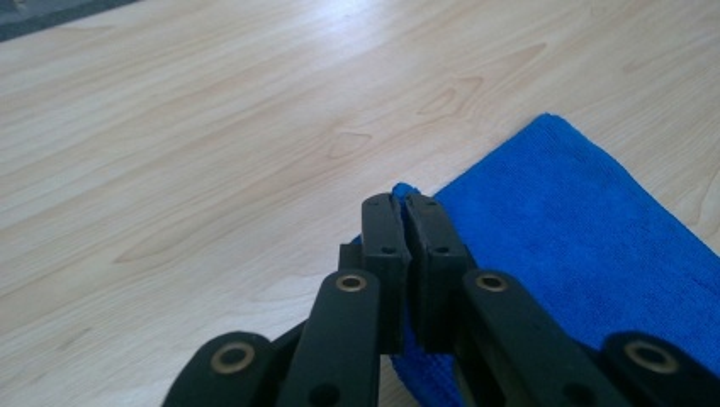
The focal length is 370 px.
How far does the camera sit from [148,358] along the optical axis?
168 millimetres

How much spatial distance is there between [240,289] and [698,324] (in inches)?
9.61

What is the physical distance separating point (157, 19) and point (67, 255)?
0.578 ft

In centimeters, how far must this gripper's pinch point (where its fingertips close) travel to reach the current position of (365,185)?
10.6

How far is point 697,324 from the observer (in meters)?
0.197

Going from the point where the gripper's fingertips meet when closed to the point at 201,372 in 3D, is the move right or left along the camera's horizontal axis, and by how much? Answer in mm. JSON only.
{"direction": "left", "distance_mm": 33}

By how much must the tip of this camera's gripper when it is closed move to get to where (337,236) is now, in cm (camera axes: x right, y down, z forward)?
(-2.2, 1.1, 8.9)

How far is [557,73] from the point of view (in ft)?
0.904

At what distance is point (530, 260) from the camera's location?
0.205 metres

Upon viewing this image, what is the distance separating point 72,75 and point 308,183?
17.0 cm

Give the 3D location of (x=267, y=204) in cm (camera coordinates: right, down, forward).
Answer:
(-5.2, 0.0, 20.7)

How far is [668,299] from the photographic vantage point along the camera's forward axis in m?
0.202

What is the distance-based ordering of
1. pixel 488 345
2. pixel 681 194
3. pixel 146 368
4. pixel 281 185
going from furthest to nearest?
pixel 681 194 → pixel 281 185 → pixel 146 368 → pixel 488 345

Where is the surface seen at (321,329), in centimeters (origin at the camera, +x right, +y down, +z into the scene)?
(-0.6, 2.1, 6.0)

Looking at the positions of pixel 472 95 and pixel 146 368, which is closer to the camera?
pixel 146 368

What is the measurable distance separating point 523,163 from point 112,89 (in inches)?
10.42

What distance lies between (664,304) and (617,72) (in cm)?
18.0

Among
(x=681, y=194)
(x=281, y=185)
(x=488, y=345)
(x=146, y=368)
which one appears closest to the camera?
(x=488, y=345)

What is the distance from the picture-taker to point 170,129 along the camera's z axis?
0.730 ft

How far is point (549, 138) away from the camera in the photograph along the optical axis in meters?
0.242

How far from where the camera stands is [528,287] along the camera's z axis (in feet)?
0.651

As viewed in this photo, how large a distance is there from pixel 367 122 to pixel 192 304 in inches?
5.74

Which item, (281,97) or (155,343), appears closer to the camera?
(155,343)

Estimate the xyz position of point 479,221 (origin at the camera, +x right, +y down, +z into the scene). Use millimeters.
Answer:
(69, 10, 213)

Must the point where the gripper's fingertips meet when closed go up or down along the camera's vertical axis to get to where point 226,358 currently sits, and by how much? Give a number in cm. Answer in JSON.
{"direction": "down", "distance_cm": 1.7}

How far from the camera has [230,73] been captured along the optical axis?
246mm

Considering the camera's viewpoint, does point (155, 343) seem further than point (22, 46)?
No
